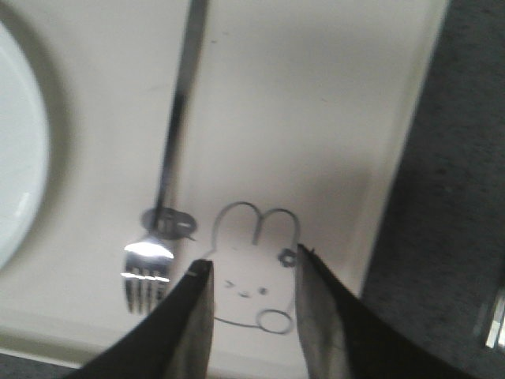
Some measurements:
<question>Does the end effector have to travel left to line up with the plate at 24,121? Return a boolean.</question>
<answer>True</answer>
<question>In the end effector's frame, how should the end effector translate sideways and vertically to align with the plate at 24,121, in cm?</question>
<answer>Shift 12 cm left and 3 cm up.</answer>
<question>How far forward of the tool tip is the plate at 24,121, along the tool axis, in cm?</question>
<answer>I'd say 10 cm.</answer>
